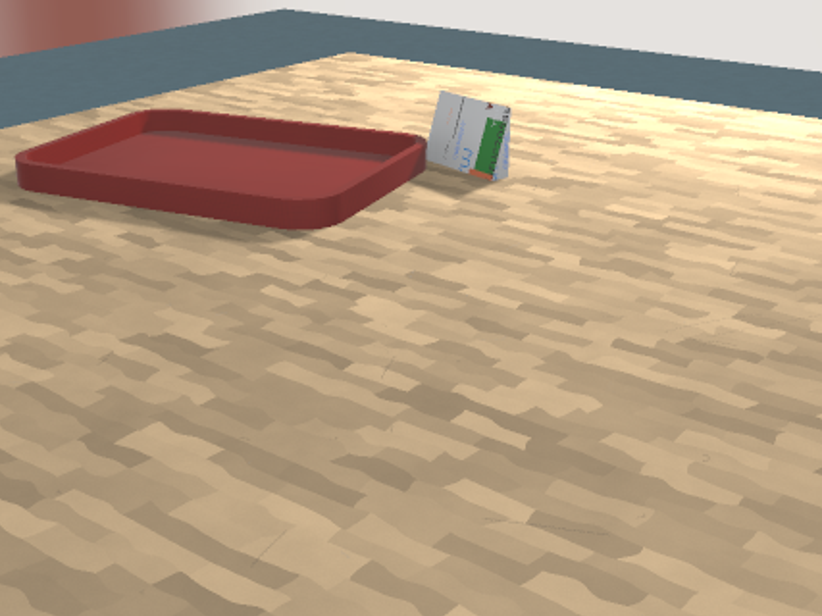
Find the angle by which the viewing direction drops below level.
22°
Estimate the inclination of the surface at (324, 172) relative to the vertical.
90°
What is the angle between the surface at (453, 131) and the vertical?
17°
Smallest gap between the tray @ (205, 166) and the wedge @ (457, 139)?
0.8 centimeters
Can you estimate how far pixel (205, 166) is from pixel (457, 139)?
19.3 centimeters
